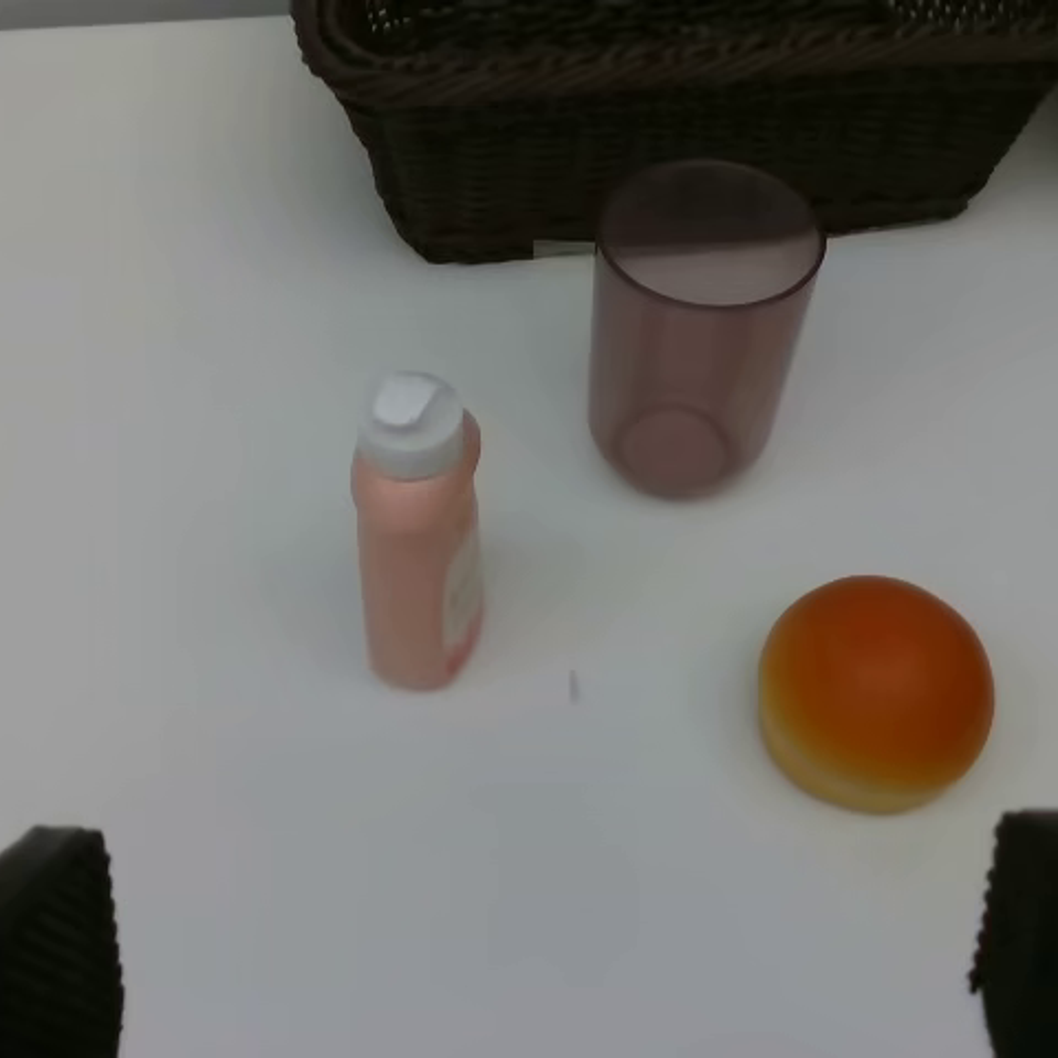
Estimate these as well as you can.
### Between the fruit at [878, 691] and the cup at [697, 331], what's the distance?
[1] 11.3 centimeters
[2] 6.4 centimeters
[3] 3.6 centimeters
1

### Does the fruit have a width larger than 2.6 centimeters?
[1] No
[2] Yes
2

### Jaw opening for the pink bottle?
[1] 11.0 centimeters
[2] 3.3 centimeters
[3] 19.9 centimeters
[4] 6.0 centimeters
2

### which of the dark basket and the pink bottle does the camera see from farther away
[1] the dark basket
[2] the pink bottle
1

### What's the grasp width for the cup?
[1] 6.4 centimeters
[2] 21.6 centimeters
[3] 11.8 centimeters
1

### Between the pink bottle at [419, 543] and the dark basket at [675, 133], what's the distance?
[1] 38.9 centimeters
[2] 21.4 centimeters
2

